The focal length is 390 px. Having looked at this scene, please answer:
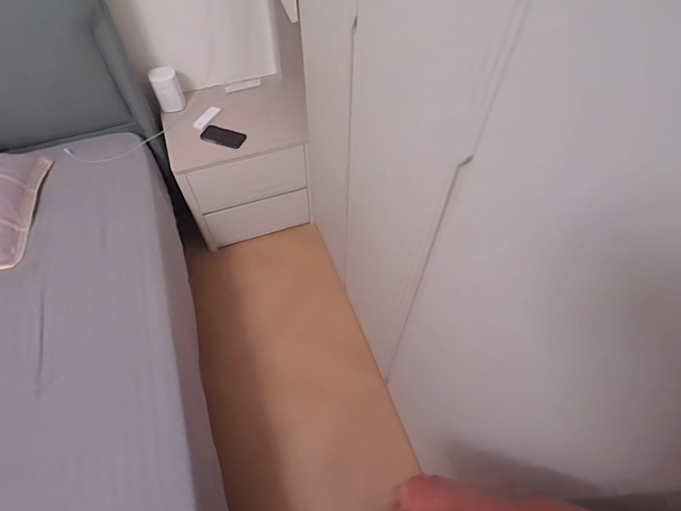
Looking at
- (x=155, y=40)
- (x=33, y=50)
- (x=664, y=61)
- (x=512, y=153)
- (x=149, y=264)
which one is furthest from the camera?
(x=155, y=40)

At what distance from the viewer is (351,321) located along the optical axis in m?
1.727

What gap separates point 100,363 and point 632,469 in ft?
3.641

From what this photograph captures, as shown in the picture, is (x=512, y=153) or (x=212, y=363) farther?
(x=212, y=363)

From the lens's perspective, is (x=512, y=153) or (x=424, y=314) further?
(x=424, y=314)

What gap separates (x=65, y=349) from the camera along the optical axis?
103.3 centimetres

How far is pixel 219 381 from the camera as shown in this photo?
1586 mm

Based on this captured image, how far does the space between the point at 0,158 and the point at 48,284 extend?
0.509m

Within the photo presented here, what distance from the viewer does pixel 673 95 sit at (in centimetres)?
27.4

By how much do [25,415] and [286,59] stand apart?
4.980ft

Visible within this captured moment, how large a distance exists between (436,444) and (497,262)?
0.647 m

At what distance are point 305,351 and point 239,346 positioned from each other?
281 millimetres

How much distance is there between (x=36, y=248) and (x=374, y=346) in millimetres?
1171

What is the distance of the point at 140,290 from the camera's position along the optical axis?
1113 millimetres

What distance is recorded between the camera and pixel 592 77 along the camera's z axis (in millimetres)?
348

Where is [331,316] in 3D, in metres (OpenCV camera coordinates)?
(-0.041, 0.274, 1.756)

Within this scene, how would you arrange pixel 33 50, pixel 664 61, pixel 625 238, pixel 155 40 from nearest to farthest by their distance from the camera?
pixel 664 61, pixel 625 238, pixel 33 50, pixel 155 40

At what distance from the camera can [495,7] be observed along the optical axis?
430 mm

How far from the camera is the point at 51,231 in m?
1.239

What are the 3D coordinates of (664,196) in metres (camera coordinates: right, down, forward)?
(0.266, -0.048, 0.324)

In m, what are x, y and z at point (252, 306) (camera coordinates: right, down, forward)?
(-0.399, 0.233, 1.784)

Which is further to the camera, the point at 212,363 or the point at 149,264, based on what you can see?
the point at 212,363

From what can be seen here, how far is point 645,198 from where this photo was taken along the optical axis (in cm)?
34.5
